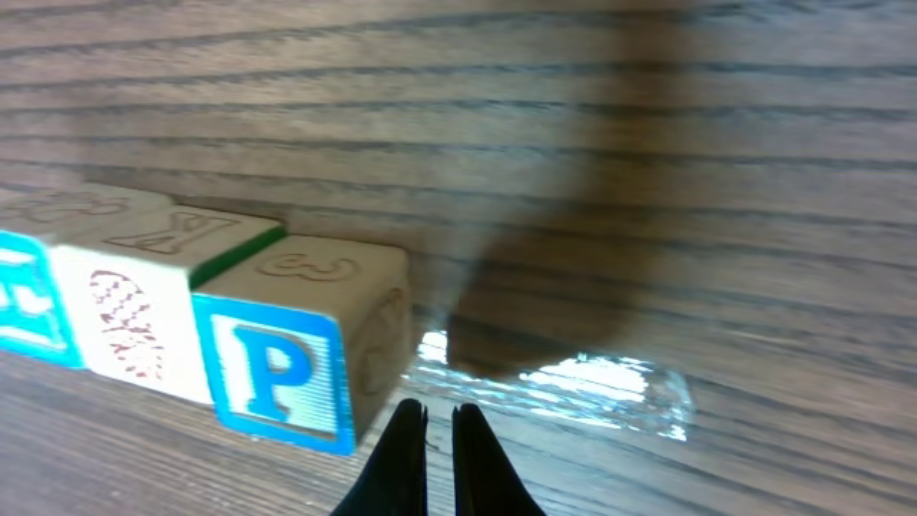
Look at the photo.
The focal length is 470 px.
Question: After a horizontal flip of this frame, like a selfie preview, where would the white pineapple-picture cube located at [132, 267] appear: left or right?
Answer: right

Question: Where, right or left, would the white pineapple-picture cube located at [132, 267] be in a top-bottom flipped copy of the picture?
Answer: left

